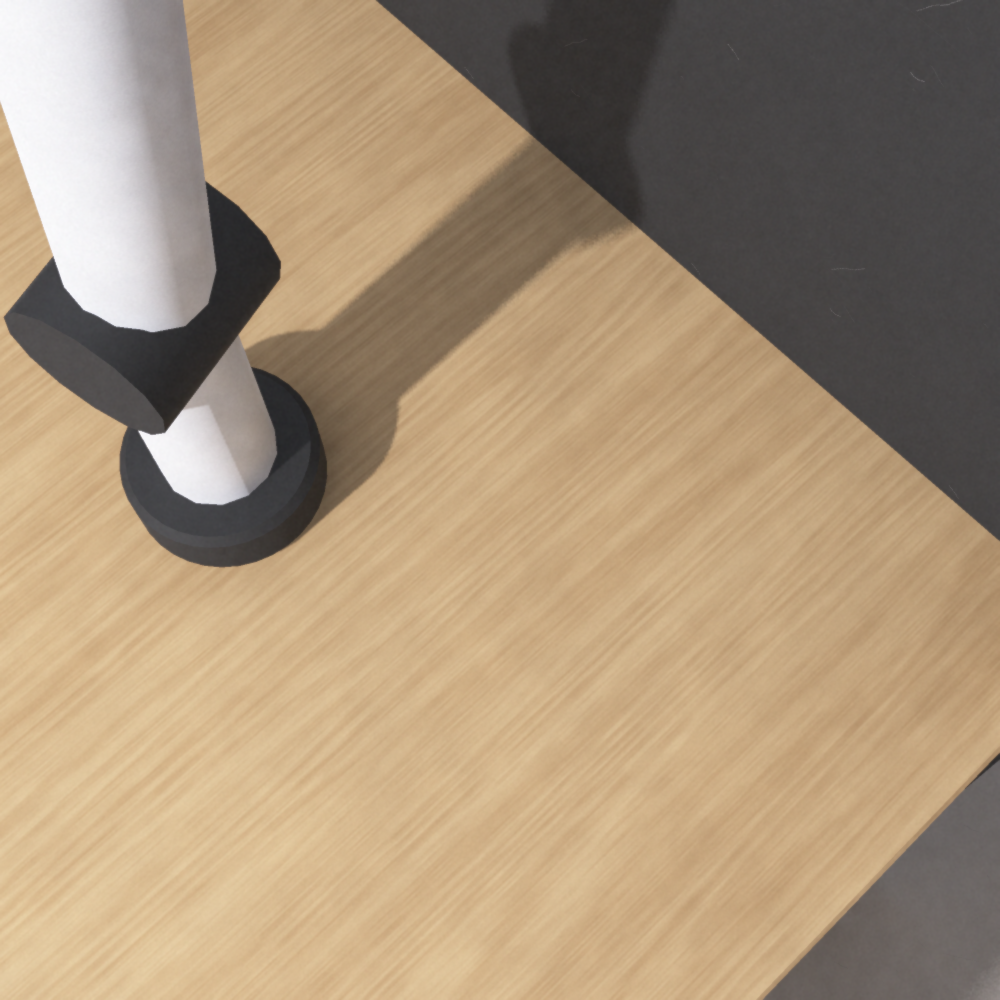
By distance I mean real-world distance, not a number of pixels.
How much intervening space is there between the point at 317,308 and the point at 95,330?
0.257m

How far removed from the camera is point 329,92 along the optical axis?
87.0cm

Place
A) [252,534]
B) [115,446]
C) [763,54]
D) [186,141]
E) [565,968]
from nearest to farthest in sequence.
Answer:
[186,141]
[763,54]
[565,968]
[252,534]
[115,446]

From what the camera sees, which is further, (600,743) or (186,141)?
(600,743)

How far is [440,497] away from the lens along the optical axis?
2.540 ft

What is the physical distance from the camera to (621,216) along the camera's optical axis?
0.834m

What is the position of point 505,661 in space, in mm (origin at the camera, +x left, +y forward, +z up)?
(-3, 741, -77)

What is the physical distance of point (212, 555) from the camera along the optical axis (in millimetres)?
744

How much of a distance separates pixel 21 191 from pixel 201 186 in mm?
371

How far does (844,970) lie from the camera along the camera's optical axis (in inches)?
53.12

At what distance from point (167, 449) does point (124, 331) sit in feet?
0.383

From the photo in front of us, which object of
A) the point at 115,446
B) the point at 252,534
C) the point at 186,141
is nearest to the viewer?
the point at 186,141

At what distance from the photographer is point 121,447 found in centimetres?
75.4

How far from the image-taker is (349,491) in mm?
777

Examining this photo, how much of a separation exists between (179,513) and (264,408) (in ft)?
0.218

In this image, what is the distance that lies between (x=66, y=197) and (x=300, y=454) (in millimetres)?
276

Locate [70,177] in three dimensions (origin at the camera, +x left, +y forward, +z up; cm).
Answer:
(12.9, 46.7, 9.7)

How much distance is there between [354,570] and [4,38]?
0.392 m

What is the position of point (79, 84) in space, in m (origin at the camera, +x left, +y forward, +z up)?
(0.113, 0.419, 0.112)

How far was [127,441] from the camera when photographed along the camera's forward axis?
29.60 inches

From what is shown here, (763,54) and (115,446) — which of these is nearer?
(763,54)

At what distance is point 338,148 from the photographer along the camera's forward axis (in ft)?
2.806

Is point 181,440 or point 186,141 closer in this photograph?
point 186,141
